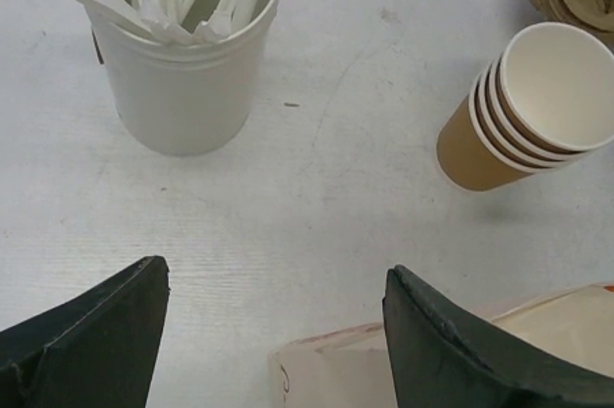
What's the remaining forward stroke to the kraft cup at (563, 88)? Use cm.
Approximately 20.7 cm.
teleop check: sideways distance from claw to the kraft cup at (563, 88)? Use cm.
Around 18.1 cm to the right.
